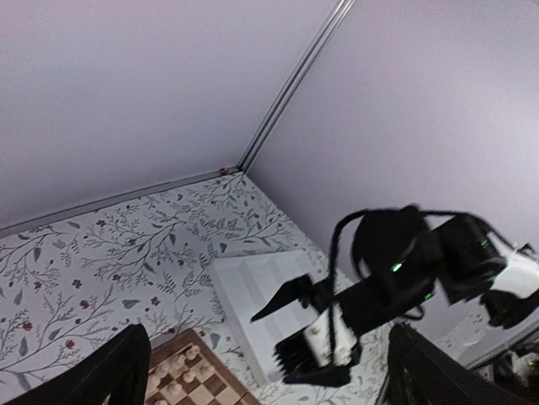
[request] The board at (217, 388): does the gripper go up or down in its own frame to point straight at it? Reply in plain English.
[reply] To aim directly at the board at (217, 388), the end effector must shift, in its own frame, down.
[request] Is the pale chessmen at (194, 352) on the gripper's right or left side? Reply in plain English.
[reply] To line up with the pale chessmen at (194, 352), the gripper must shift left.
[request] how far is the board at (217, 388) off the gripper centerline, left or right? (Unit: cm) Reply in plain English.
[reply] I need to move sideways to line up with the board at (217, 388), and the move is 8 cm left.
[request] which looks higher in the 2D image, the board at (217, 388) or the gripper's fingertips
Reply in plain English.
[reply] In the 2D image, the gripper's fingertips appear higher than the board at (217, 388).
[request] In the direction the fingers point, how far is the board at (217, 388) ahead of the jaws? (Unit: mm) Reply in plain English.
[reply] The gripper's remaining advance to be level with the board at (217, 388) is 149 mm.
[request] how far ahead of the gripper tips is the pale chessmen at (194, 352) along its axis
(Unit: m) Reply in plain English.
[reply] Along the gripper's pointing direction, the pale chessmen at (194, 352) lies ahead of the fingertips by 0.19 m.
